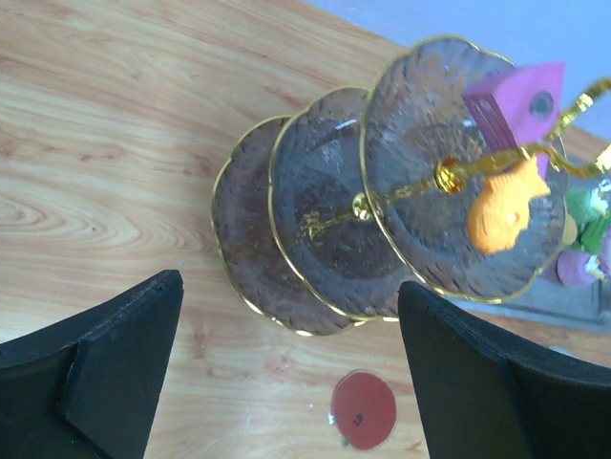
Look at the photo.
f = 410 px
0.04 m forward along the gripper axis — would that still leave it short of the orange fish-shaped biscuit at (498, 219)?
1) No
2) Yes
2
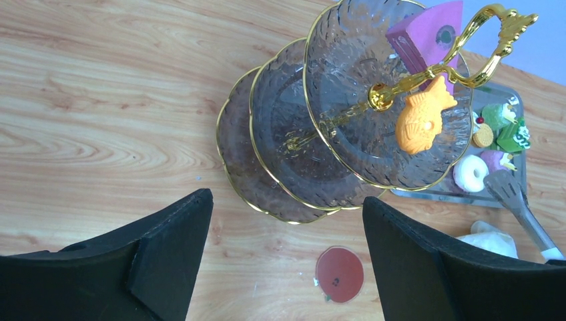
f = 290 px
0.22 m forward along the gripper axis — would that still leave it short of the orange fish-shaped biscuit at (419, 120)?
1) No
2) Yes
1
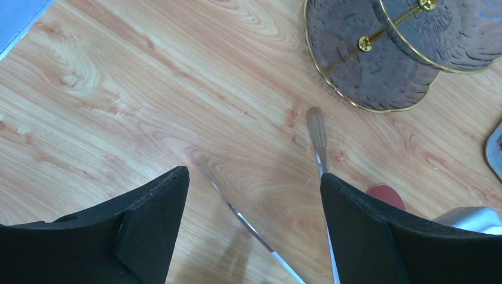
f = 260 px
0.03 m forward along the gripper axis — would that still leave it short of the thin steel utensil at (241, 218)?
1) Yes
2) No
1
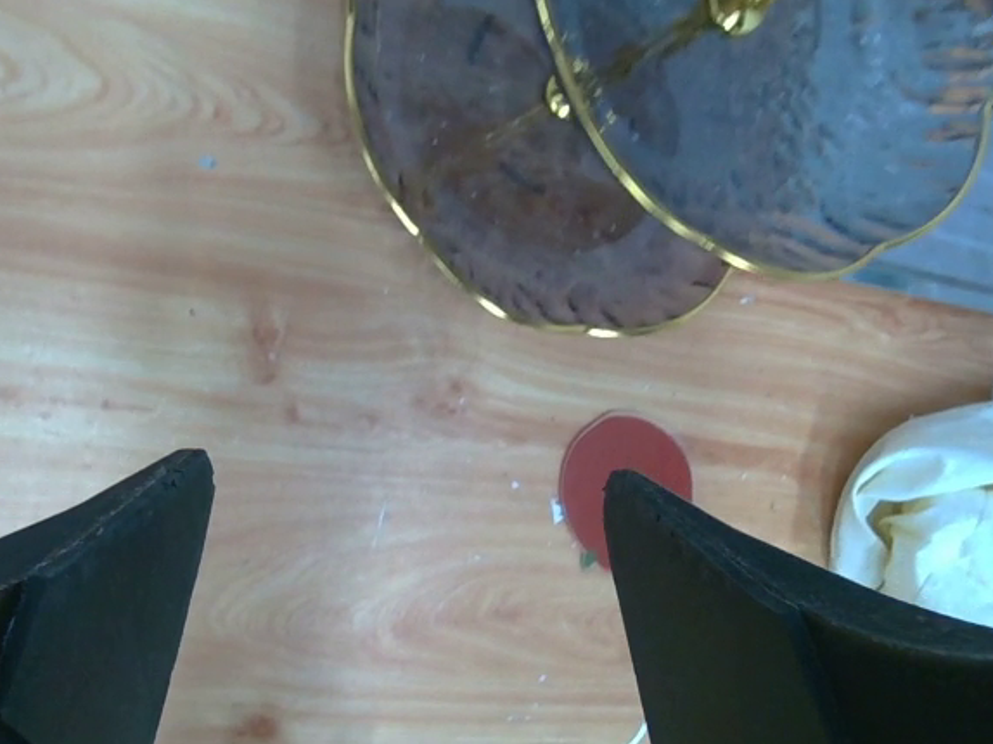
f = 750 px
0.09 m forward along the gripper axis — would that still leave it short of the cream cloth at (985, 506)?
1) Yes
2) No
1
